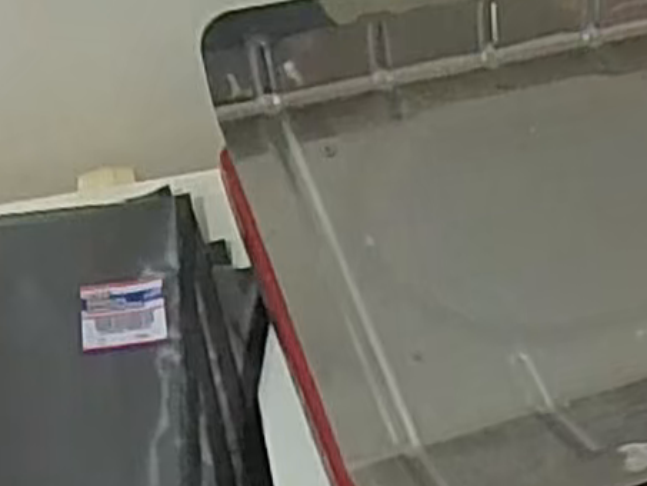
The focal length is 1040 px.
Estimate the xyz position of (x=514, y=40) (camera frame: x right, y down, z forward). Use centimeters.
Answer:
(12.1, -12.6, 66.4)

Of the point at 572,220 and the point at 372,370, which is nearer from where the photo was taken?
the point at 372,370

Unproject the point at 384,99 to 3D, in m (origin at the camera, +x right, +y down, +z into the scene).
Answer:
(0.038, -0.085, 0.647)

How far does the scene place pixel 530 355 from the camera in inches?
20.75

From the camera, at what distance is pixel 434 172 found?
616mm

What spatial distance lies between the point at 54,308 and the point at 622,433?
0.373 metres

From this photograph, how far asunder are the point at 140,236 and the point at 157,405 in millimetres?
130

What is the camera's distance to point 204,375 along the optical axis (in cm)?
64.3

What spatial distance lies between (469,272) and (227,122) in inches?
6.78

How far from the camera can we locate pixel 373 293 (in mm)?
551

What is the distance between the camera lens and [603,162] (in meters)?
0.623

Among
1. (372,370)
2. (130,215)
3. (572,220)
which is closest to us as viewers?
(372,370)

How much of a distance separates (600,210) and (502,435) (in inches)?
6.91

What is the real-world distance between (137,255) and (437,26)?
23.9 centimetres

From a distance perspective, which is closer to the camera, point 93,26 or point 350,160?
point 350,160

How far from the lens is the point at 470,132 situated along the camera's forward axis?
63.5 centimetres

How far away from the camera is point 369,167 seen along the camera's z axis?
0.616 metres

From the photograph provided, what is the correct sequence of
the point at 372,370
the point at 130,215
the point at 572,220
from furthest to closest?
the point at 130,215 → the point at 572,220 → the point at 372,370

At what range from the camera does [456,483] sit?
17.93 inches

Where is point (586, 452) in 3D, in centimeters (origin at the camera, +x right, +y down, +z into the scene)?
(11.9, 9.5, 45.8)

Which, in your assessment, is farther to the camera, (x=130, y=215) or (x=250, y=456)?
(x=130, y=215)

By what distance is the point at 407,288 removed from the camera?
0.556 metres

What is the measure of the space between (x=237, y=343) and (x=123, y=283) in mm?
86
